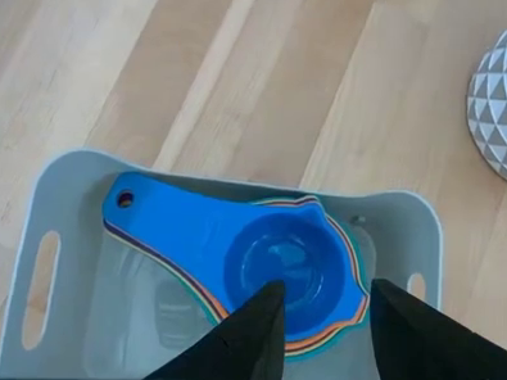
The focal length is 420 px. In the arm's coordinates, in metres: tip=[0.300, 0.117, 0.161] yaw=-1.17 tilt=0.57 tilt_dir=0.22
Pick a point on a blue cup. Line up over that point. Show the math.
Blue cup: pixel (284, 256)
Spot straight below the gripper: (274, 304)
Error right in the picture ≈ 0.000 m
Error up in the picture ≈ 0.024 m
Picture right, in the arm's axes = (cos(yaw), sin(yaw)) = (cos(-1.17), sin(-1.17)) = (0.390, -0.921)
Picture up, in the arm's axes = (-sin(yaw), cos(yaw)) = (0.921, 0.390)
Move = error right × picture right + error up × picture up = 0.000 × (0.390, -0.921) + 0.024 × (0.921, 0.390) = (0.022, 0.009) m
Target = tip + move = (0.300, 0.117) + (0.022, 0.009) = (0.322, 0.126) m
Distance to move = √(0.022² + 0.009²) = 0.024 m
Lined up to begin with (within 0.02 m)? 0.024 ≥ 0.02, so no
